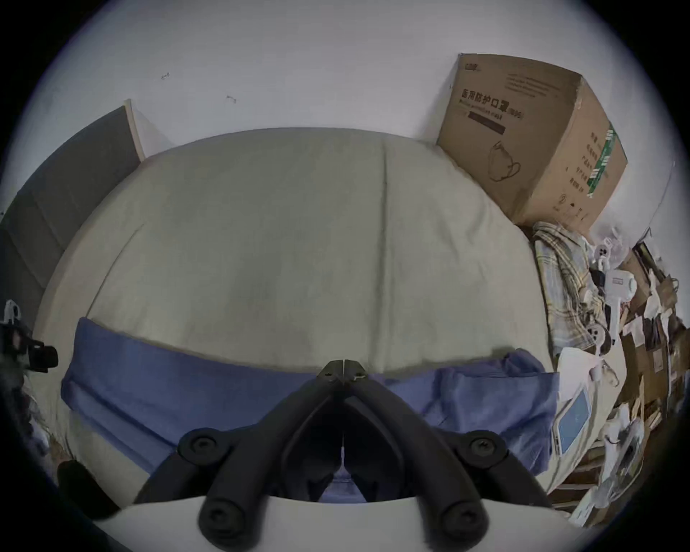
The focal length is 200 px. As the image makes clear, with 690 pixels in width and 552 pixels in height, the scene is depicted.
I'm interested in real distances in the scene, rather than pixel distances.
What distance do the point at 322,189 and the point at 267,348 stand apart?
30.5 cm

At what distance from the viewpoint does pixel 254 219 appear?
30.1cm

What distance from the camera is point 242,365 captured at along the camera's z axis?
0.176 metres

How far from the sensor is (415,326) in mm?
221

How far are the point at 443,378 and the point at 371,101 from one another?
0.932 meters

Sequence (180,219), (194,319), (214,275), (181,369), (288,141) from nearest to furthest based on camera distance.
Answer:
(181,369)
(194,319)
(214,275)
(180,219)
(288,141)

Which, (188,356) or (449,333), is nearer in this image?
(188,356)

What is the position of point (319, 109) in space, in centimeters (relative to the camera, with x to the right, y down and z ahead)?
(-10.5, -67.8, 64.6)

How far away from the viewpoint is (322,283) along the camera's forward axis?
244mm

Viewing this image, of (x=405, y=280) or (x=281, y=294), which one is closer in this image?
(x=281, y=294)

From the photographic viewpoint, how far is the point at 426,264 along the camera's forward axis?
11.02 inches

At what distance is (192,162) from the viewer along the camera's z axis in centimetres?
46.1

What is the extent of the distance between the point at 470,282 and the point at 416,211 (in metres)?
0.170

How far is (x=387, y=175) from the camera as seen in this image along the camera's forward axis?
0.443m

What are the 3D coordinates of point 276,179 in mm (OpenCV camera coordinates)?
(-145, -205, 385)

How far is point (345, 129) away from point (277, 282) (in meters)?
0.775

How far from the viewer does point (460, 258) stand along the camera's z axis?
29.8 cm

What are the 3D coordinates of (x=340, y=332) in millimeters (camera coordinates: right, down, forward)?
(-5, 59, 210)

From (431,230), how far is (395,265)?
0.121 meters

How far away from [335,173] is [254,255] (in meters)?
0.279

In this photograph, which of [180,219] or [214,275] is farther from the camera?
[180,219]

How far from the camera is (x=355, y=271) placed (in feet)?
0.852

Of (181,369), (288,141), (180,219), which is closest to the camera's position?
(181,369)
